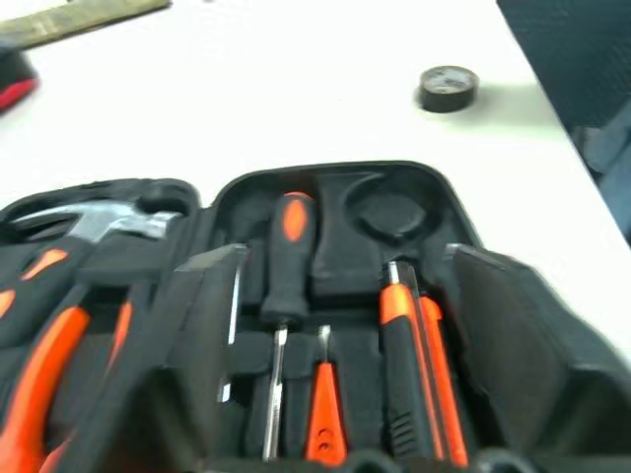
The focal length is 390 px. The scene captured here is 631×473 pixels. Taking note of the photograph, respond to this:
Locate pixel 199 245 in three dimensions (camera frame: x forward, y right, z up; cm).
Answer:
(20.2, -6.0, -0.5)

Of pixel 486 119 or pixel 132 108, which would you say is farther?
pixel 132 108

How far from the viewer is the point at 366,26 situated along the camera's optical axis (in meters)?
0.469

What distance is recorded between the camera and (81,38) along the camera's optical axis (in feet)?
1.777

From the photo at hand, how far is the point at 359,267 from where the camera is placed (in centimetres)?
19.3

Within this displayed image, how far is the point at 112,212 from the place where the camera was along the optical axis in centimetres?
23.3

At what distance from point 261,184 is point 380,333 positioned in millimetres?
114

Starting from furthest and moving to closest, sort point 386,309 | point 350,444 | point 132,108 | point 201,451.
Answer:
point 132,108 → point 386,309 → point 350,444 → point 201,451

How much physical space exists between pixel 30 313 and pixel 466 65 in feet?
1.302

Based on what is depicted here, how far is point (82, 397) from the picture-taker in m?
0.159

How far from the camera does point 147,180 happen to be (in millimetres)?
245

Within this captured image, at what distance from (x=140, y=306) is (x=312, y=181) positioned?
0.116 meters

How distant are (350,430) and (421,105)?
0.273 metres

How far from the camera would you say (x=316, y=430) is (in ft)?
0.471

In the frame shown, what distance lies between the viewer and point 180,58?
45.0cm

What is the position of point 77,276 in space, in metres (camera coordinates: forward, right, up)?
(0.198, -0.122, -0.021)

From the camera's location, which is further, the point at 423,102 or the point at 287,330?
the point at 423,102
